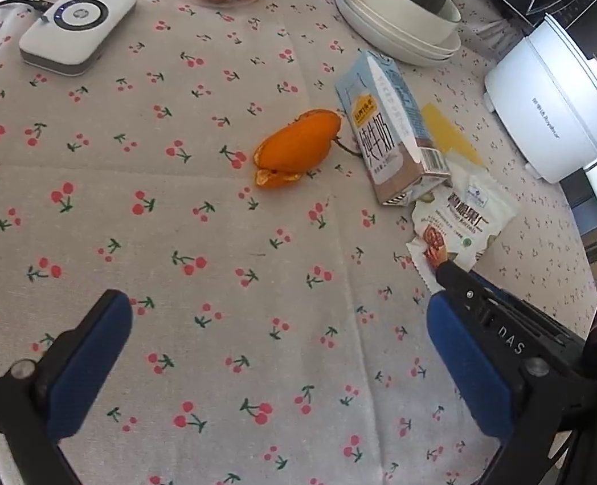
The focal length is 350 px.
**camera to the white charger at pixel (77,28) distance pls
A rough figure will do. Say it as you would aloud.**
seventeen centimetres

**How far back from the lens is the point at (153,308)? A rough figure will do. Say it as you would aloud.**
sixteen centimetres

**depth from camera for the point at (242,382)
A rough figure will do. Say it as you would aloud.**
seventeen centimetres

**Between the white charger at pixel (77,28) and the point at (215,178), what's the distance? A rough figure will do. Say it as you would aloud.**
fifteen centimetres

